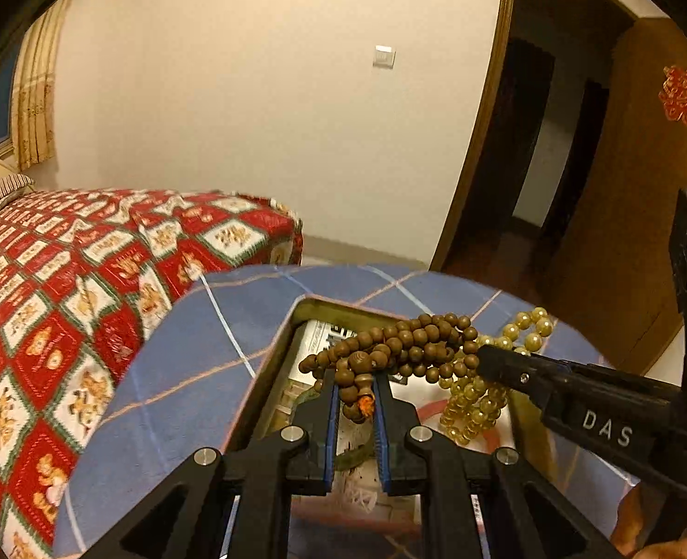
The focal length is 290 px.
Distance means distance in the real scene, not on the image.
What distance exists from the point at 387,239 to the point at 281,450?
4.561ft

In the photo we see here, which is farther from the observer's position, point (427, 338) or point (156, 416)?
point (156, 416)

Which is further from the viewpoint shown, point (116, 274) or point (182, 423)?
point (116, 274)

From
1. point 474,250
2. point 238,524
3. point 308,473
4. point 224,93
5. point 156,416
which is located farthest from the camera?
point 474,250

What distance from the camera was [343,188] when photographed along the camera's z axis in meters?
1.307

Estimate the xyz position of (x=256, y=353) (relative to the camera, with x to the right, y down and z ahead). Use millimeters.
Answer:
(-70, 58, 215)

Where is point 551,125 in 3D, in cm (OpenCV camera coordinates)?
(208.2, -164.1, 202.2)

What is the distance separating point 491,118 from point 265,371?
1330 mm

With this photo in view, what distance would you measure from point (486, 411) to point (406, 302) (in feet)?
0.549

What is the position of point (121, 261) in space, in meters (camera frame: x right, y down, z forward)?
(-0.280, -0.030, 0.279)

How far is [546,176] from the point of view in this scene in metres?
2.342

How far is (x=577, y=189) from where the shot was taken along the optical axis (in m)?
2.133

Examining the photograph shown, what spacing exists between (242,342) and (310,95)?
4.061ft

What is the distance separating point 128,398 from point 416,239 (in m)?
1.367

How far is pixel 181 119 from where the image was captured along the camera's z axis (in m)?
1.208

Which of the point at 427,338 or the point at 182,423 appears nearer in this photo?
the point at 427,338

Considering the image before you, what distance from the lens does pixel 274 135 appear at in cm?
121.2

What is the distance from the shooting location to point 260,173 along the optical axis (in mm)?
1330

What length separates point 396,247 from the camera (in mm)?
1429

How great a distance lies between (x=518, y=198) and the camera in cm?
257.1

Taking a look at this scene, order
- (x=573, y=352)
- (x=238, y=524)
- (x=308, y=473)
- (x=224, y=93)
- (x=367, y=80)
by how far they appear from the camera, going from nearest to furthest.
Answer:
1. (x=238, y=524)
2. (x=308, y=473)
3. (x=573, y=352)
4. (x=367, y=80)
5. (x=224, y=93)

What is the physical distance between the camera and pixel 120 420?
13.6cm

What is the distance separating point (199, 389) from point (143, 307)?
12.5 centimetres
